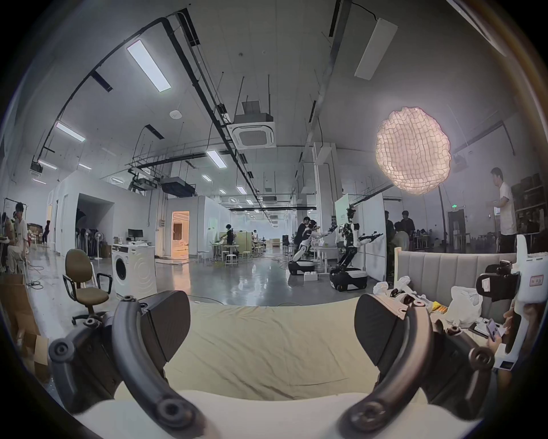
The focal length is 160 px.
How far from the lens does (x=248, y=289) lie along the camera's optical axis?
295.8cm

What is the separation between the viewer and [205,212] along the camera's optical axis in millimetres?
6809

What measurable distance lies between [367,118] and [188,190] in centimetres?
791.9

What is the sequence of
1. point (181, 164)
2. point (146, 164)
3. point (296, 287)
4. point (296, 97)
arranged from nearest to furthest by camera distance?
1. point (296, 287)
2. point (296, 97)
3. point (146, 164)
4. point (181, 164)

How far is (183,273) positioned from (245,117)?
435.8cm

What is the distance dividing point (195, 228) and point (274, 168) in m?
4.944

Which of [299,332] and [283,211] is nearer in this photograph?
[299,332]

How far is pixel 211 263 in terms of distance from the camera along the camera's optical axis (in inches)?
238.68

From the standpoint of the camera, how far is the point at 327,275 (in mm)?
3832

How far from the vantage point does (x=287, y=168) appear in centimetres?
818.2

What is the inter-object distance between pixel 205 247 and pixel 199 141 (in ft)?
14.917

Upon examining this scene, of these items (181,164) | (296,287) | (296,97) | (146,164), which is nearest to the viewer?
(296,287)

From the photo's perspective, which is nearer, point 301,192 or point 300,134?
point 300,134

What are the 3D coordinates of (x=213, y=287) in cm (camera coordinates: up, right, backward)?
(-139.0, -125.6, -303.5)

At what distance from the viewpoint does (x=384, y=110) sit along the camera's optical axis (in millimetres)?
3813

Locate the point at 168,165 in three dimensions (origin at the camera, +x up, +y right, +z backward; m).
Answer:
(2.685, -5.224, -6.633)

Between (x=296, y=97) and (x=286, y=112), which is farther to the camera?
(x=286, y=112)

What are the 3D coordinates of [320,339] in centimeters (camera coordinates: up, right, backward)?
(-59.6, 22.8, -64.4)

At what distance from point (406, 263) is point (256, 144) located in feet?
12.277

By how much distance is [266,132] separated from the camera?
3173 mm

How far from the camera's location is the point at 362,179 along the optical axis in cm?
758.2

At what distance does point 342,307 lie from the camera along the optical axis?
3.290 ft

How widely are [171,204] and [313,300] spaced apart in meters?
7.539
